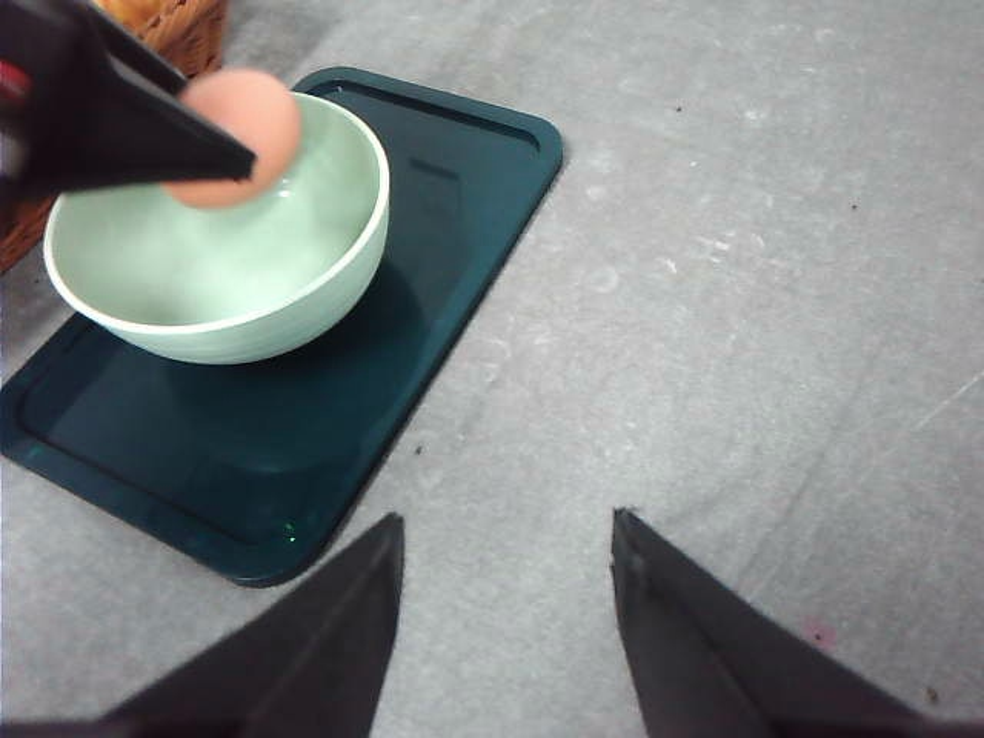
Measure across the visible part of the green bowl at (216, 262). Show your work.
Actual size ~ 12.1 cm
Opposite edges: (84, 314), (390, 178)
Size in the image = sqrt((390 - 84)**2 + (314 - 178)**2) = 335 px
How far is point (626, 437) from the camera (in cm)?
28.0
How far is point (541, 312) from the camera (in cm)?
31.5
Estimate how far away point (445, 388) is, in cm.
29.6
